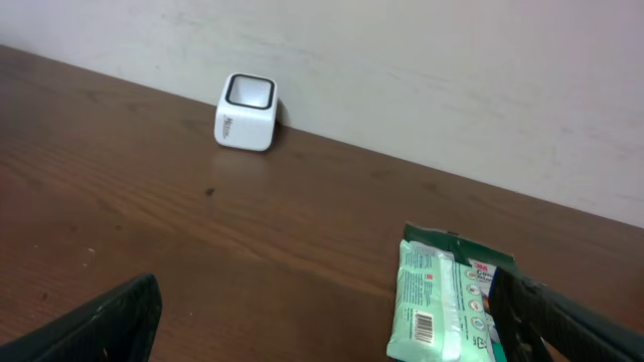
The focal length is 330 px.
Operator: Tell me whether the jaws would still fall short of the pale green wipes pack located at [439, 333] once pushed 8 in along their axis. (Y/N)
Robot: N.
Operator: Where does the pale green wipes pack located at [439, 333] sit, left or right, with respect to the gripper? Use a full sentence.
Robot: To center on the pale green wipes pack located at [439, 333], the arm must translate right.
